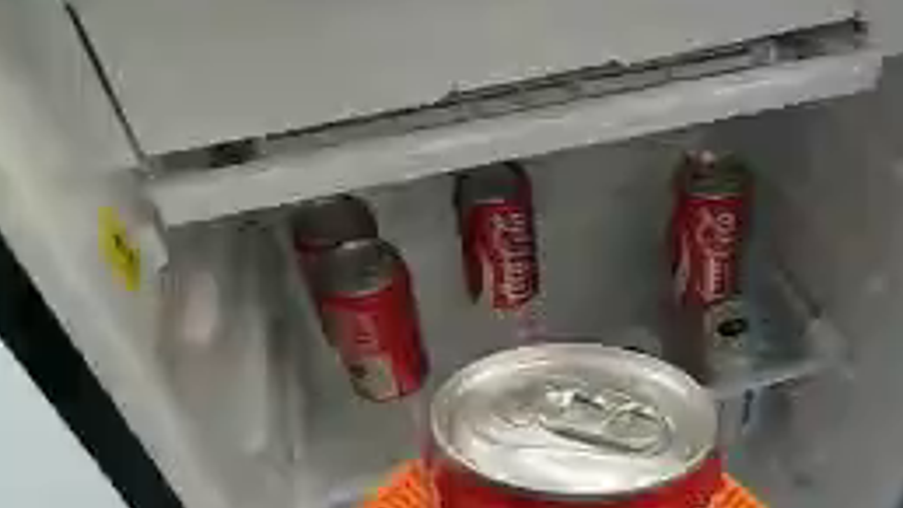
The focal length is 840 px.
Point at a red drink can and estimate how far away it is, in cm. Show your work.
Pixel: (362, 285)
Endpoints: (351, 242), (391, 402)
Size in pixels = √((391 − 351)² + (402 − 242)²) = 165 px
Real size ≈ 11.2 cm
Distance = focal length × real size ÷ size in pixels = 840 × 11.2 ÷ 165 = 57.0 cm
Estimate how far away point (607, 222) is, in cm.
72.4
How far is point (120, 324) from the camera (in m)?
0.309
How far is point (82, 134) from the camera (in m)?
0.304
